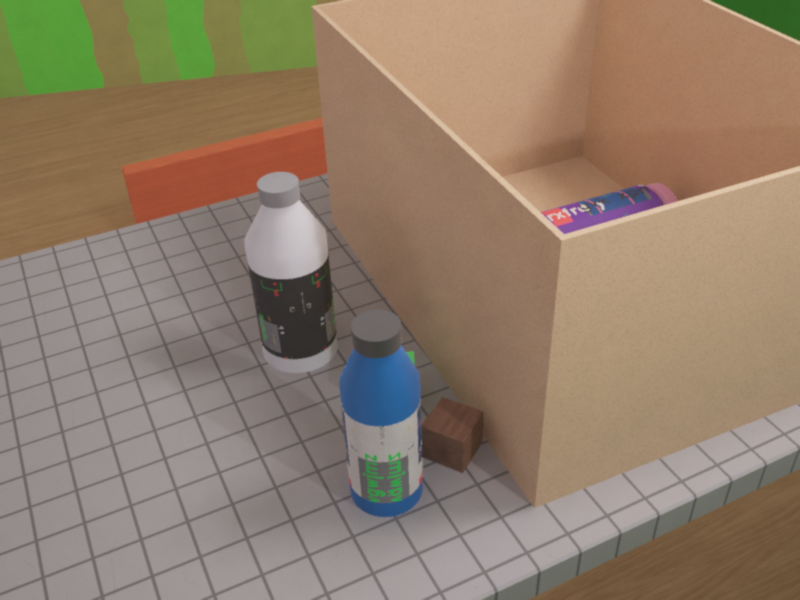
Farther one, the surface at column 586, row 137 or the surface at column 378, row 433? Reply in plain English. The surface at column 586, row 137 sits farther back.
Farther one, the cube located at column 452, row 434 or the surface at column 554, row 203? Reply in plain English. The surface at column 554, row 203 sits farther back.
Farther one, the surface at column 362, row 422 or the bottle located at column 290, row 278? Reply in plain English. The bottle located at column 290, row 278 sits farther back.
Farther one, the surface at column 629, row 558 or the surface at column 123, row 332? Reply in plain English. The surface at column 629, row 558 sits farther back.
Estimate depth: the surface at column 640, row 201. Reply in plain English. 77.0 cm from the camera.
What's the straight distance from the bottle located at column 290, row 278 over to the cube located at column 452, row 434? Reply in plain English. roughly 16.7 cm
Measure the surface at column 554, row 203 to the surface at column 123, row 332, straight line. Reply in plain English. It comes to 44.1 cm.
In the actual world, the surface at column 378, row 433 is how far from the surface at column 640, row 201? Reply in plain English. Somewhere around 37.1 cm.
